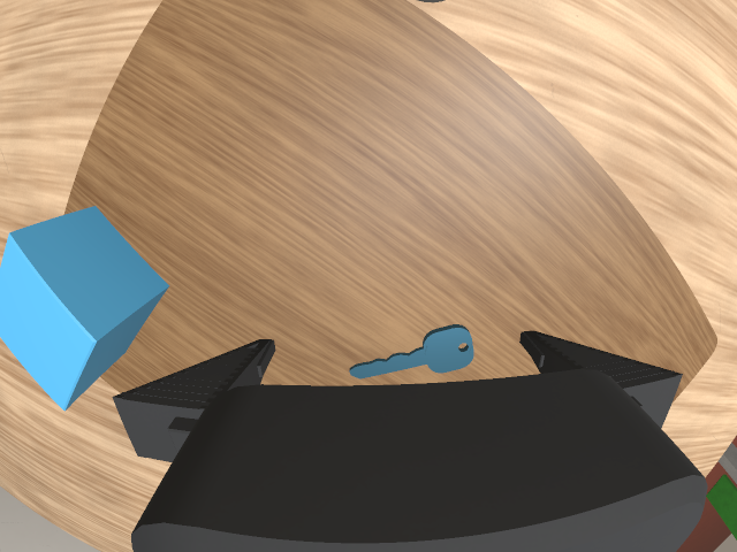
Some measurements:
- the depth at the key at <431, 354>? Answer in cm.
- Roughly 13.7 centimeters.
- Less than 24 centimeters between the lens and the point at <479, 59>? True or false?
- True.
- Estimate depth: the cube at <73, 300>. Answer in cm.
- I'd estimate 8.8 centimeters.
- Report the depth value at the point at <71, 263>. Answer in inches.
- Looks like 3.7 inches.
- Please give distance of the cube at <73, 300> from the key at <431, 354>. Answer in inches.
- Roughly 5.1 inches in a straight line.
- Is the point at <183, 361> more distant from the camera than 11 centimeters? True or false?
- True.
